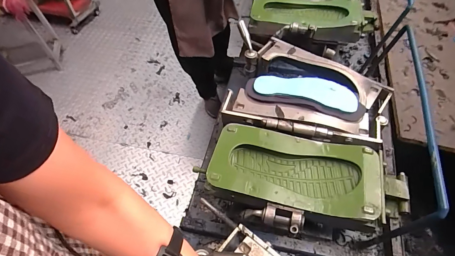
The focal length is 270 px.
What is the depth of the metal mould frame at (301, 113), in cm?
68.9
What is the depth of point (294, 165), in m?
0.54
